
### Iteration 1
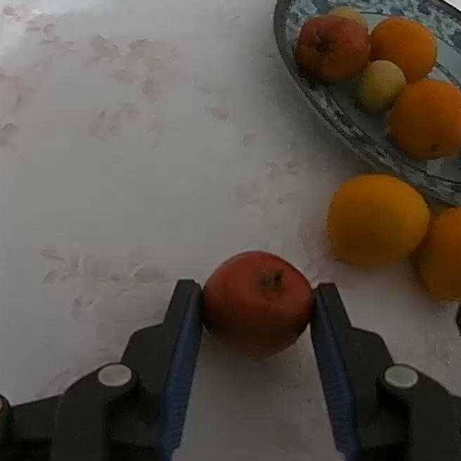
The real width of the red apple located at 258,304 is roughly 0.028 m.

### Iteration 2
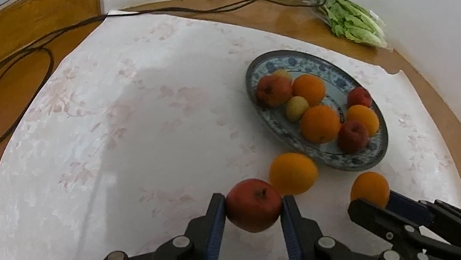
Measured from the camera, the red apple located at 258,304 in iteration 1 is 0.104 m away.
